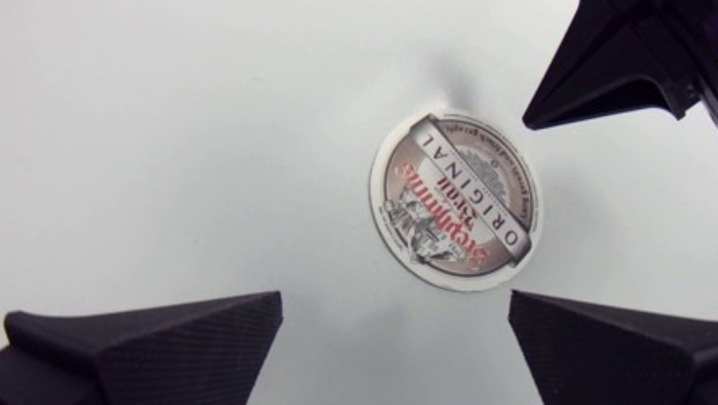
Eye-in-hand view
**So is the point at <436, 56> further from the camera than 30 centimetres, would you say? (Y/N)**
N.

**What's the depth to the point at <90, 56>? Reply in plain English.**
Roughly 17.7 centimetres.

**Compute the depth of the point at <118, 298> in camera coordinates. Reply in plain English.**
Maybe 14.7 centimetres.

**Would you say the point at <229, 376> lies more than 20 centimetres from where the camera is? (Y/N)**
N.

